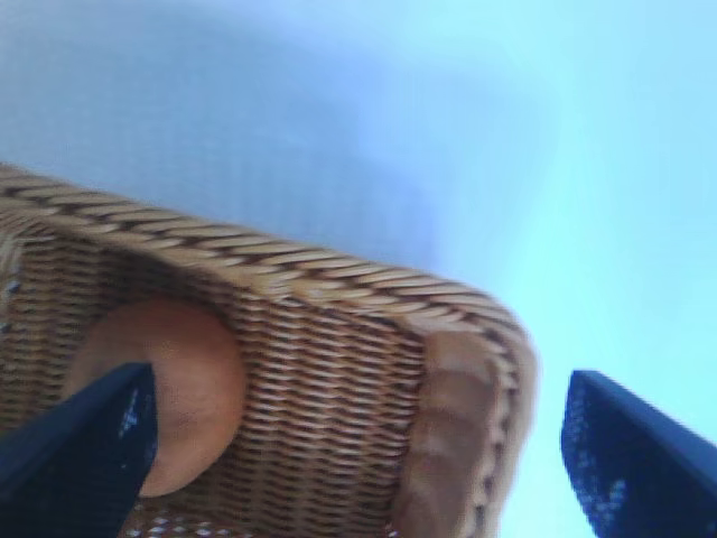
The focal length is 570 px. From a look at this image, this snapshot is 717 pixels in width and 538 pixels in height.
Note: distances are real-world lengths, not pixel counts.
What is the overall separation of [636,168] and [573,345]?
92mm

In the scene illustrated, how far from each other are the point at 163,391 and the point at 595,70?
25.2cm

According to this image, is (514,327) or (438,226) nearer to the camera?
(514,327)

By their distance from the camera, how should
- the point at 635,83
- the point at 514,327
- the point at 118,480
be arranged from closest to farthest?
the point at 118,480 < the point at 514,327 < the point at 635,83

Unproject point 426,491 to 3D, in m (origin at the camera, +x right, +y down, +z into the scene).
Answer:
(0.029, 0.108, 0.266)

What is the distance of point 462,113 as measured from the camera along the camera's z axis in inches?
11.21

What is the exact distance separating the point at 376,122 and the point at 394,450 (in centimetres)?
16.4

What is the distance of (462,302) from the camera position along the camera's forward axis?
19.7cm

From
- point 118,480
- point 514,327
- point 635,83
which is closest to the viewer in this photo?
point 118,480

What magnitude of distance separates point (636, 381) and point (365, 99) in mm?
194

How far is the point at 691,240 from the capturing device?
0.926ft

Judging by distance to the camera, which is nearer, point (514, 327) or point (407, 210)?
point (514, 327)

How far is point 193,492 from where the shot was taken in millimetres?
295

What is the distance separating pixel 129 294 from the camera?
0.290 metres

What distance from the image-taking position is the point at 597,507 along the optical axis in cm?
10.8

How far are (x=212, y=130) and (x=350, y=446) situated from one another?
0.173 meters

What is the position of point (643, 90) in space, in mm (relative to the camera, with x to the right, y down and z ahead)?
(136, -81, 281)

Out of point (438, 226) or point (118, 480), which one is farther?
point (438, 226)

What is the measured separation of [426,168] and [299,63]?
0.082 m

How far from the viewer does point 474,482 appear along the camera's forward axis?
0.208 meters

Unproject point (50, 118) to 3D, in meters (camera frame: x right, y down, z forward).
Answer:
(-0.157, -0.070, 0.294)

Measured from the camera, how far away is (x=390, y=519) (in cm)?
29.0

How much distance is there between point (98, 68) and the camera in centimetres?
29.2
